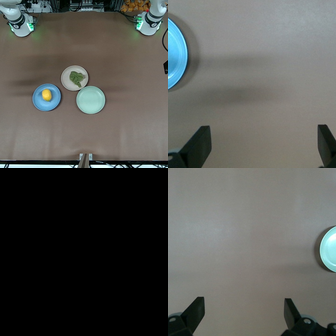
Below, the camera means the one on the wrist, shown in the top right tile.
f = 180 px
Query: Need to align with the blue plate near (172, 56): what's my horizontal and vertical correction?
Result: left: 232 mm, up: 41 mm
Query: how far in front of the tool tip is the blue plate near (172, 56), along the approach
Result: 272 mm
